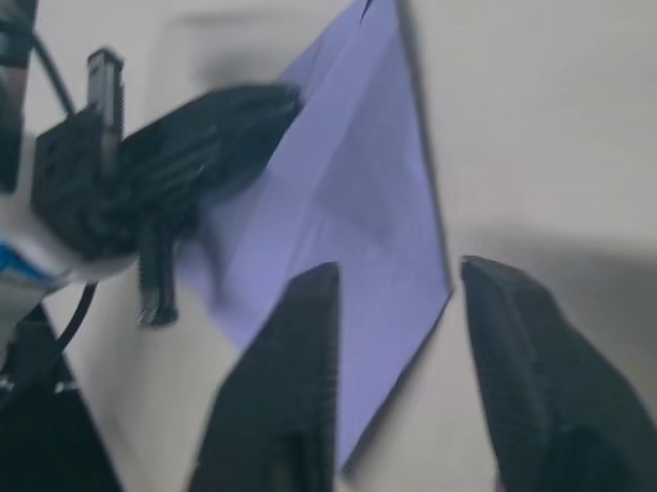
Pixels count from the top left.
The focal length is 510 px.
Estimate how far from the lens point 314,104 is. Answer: about 17.9 centimeters
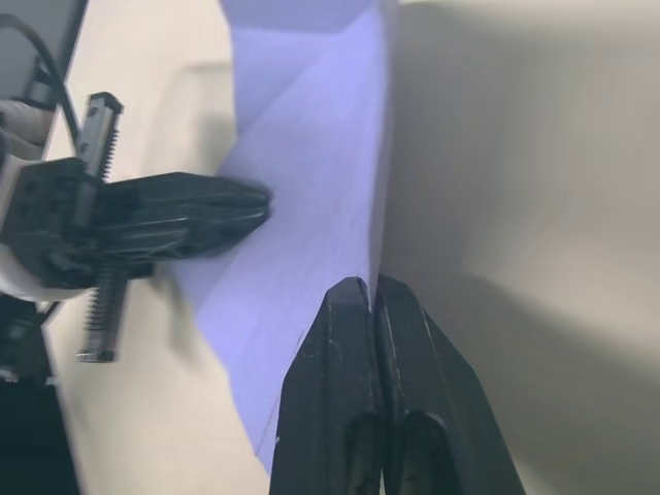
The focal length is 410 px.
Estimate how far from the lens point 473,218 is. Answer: about 9.4 centimeters
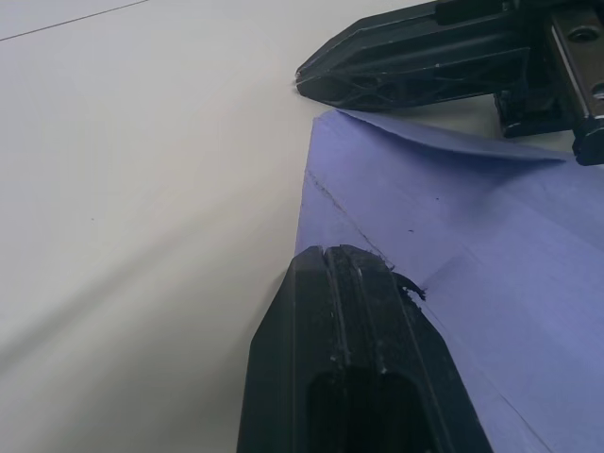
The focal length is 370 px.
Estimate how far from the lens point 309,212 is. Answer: about 10.7 centimeters
